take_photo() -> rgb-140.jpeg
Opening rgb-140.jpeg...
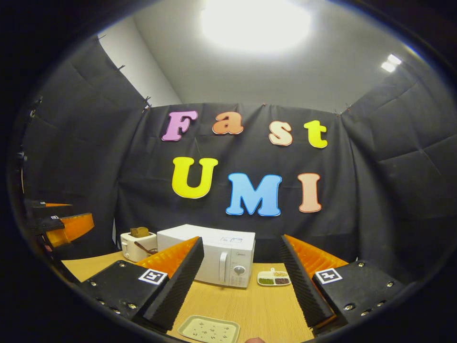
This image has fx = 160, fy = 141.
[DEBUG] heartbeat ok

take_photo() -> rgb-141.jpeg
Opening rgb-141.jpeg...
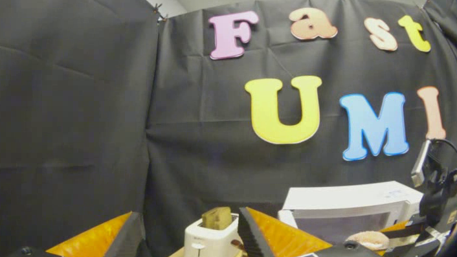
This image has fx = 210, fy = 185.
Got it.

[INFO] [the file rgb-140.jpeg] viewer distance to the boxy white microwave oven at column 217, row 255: 49.1 cm
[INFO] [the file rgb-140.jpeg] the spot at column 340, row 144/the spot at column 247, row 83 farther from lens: the spot at column 247, row 83
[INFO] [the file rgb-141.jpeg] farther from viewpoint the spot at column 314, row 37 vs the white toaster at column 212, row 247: the spot at column 314, row 37
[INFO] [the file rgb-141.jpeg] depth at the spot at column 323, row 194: 60.5 cm
